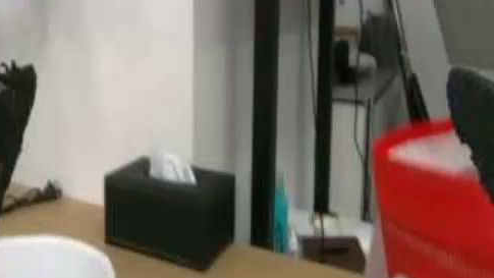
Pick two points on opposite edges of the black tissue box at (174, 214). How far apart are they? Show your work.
Physical size ~ 22.7 cm
Edges: (105, 200), (233, 226)
Size in the image = sqrt((233 - 105)**2 + (226 - 200)**2) = 131 px
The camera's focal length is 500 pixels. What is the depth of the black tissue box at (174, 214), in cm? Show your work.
Distance from the camera = focal length * physical size / size in the image = 500 * 22.7 / 131 = 86.6 cm
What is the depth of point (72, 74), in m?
1.043
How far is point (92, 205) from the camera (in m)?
1.040
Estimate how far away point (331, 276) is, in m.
0.793
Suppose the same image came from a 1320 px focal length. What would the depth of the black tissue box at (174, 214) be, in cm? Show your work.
Distance from the camera = focal length * physical size / size in the image = 1320 * 22.7 / 131 = 228.7 cm
